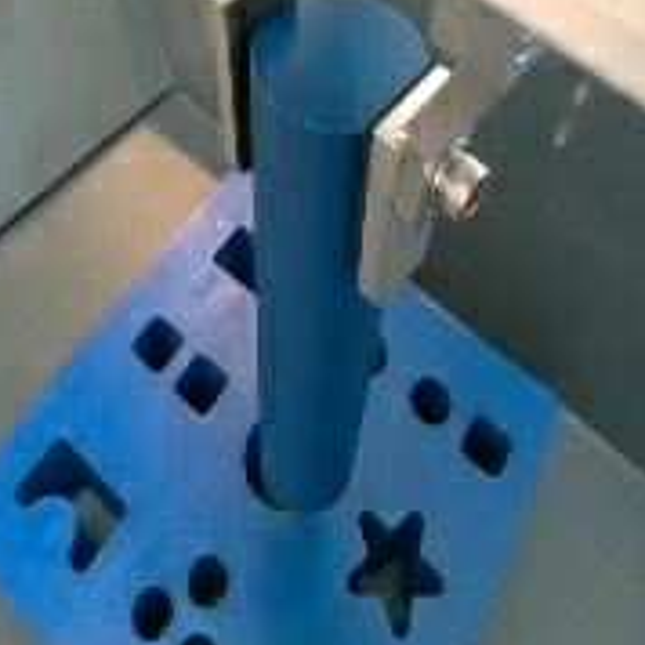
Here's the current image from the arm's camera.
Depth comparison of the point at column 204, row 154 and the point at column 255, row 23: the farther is the point at column 204, row 154.
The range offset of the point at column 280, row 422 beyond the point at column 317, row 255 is 50 mm.
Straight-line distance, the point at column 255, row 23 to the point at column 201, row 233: 227 mm.
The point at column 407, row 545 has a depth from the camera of 304 mm.
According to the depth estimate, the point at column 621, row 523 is 340 mm from the camera.
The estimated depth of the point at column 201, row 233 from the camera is 349 mm.
